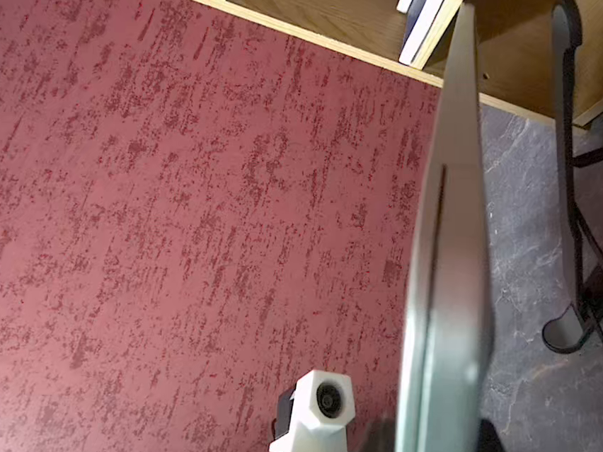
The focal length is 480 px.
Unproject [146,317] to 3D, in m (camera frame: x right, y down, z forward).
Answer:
(-0.210, 0.119, 0.782)

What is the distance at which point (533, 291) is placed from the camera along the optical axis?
41.5cm

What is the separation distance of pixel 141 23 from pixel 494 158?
63.7 cm

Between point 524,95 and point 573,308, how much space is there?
0.566ft

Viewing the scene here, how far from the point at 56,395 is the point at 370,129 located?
23.02 inches

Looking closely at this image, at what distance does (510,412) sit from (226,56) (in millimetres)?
707

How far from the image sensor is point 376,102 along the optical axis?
2.899ft

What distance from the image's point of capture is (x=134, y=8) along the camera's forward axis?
877 mm

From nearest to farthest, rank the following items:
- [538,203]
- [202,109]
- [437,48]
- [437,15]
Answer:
[437,15]
[437,48]
[538,203]
[202,109]

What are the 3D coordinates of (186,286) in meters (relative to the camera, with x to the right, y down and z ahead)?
(-0.160, 0.081, 0.793)

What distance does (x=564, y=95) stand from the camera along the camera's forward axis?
0.24 metres

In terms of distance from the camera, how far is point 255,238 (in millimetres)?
815

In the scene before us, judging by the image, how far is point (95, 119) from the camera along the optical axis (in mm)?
830

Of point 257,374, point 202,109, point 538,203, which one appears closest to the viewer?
point 538,203

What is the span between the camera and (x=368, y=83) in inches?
35.03

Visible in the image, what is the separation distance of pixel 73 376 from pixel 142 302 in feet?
0.38

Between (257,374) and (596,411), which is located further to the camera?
(257,374)

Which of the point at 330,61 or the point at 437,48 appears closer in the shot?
the point at 437,48

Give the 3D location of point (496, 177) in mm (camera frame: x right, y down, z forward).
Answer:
(239, -55, 546)

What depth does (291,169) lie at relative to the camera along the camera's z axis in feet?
2.76

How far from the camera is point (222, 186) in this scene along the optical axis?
824mm

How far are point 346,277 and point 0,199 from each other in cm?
50.0

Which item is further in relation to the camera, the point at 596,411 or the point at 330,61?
the point at 330,61
